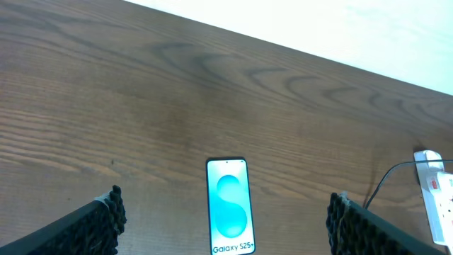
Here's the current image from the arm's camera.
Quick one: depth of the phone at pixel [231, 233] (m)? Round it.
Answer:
About 0.38 m
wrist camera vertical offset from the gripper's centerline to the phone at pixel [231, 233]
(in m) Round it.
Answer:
0.25 m down
